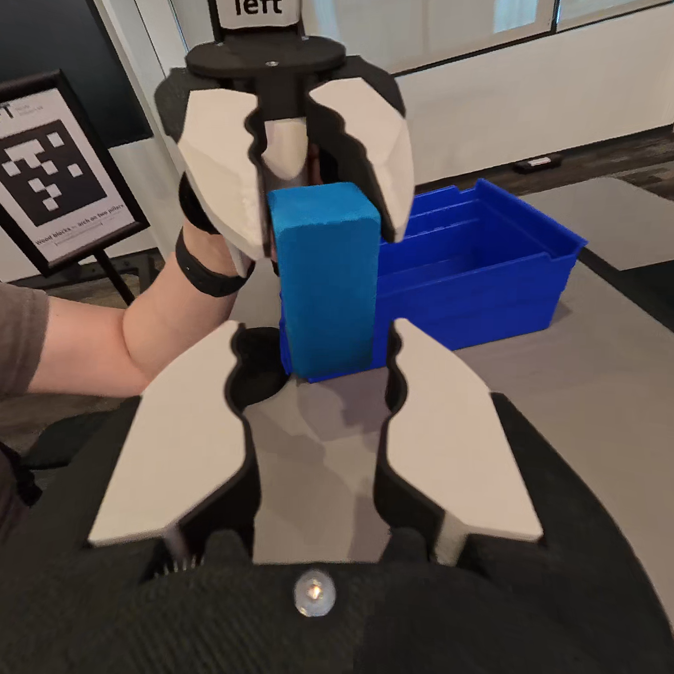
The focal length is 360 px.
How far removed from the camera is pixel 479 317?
1.183ft

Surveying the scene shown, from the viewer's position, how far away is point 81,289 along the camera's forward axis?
2554 millimetres

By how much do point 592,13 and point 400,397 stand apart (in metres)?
3.379

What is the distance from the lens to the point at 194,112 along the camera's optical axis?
0.422ft

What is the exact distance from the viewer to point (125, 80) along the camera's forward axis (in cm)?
105.9

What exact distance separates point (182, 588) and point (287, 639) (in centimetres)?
1.6

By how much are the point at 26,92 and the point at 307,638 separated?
0.926 m

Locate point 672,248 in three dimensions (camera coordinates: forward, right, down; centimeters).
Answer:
(46.3, 40.8, -10.8)

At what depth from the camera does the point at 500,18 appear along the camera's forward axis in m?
2.301

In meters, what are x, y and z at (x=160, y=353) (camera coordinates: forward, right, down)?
(0.357, -0.182, 0.018)

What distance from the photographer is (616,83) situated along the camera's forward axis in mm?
2519

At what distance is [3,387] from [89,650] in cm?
41.1

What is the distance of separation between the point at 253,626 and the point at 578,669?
0.132 ft

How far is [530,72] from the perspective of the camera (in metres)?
2.435

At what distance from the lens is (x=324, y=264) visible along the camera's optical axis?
104 mm

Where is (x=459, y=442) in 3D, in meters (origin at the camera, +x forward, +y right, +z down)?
(0.079, 0.026, 0.023)

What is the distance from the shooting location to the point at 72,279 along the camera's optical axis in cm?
153.9

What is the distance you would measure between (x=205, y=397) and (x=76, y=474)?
30mm
